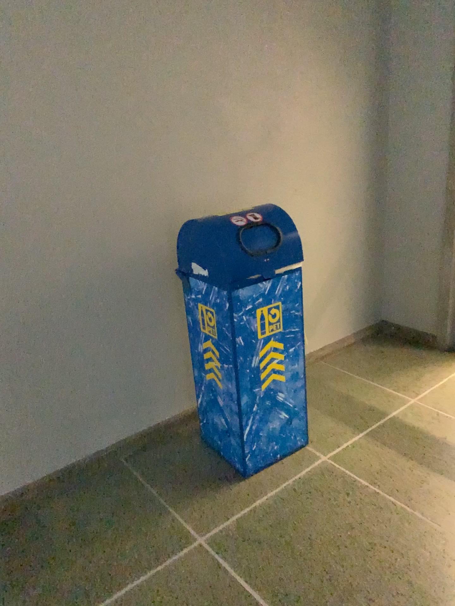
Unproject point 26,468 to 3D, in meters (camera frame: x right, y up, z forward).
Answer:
(-0.83, -0.72, 2.10)

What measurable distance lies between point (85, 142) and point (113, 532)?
1.50 meters

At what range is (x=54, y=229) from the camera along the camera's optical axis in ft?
6.40

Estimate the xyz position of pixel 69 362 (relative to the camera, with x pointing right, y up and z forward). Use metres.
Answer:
(-0.66, -0.28, 2.12)

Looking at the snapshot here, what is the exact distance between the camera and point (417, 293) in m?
3.17

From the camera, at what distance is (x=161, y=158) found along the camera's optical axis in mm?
2172

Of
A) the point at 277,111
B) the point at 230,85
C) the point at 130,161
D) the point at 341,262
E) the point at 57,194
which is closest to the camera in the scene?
the point at 57,194

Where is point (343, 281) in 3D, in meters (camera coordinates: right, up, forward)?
(0.72, 0.09, 3.11)

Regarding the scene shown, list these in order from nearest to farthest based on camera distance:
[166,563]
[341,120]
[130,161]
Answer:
1. [166,563]
2. [130,161]
3. [341,120]

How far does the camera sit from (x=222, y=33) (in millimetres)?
2217

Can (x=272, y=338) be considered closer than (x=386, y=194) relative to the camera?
Yes

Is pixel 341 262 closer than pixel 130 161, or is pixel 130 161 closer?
pixel 130 161

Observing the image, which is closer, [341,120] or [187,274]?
[187,274]

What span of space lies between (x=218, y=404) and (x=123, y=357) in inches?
19.1

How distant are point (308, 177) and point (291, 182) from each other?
12 cm

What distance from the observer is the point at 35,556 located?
1.84m

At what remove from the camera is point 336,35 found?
8.63 feet

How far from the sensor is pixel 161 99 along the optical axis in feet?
6.91

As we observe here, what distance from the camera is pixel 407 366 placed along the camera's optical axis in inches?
116

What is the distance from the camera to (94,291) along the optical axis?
2.12m

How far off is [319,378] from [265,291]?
1113mm

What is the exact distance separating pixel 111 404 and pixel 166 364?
31cm

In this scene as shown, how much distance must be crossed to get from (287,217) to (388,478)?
45.0 inches
